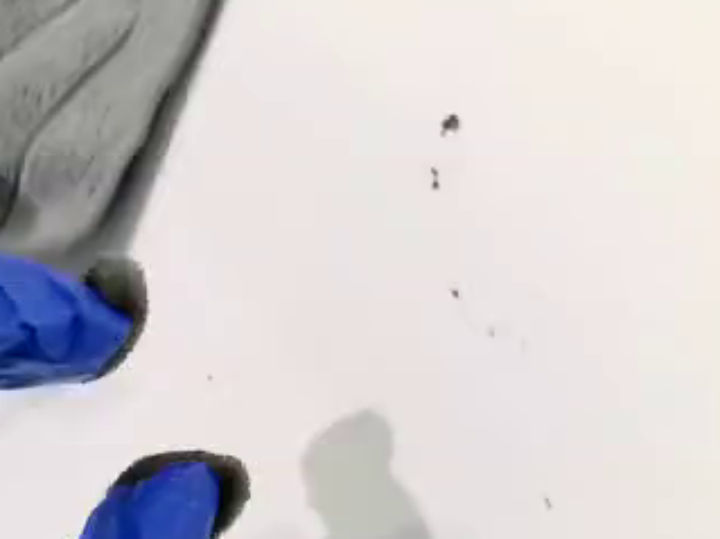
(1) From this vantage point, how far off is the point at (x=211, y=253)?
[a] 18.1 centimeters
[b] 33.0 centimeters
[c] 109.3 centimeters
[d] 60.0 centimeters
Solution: a
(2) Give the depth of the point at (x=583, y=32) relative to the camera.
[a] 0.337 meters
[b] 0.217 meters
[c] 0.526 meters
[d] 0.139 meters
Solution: d
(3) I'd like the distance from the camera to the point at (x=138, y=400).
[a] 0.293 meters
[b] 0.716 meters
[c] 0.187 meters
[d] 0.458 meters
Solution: c
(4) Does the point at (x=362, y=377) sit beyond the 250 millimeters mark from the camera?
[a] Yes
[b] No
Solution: b
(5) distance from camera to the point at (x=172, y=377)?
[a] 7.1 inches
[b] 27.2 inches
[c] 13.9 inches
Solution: a
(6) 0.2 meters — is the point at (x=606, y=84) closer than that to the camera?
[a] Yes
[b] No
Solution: a
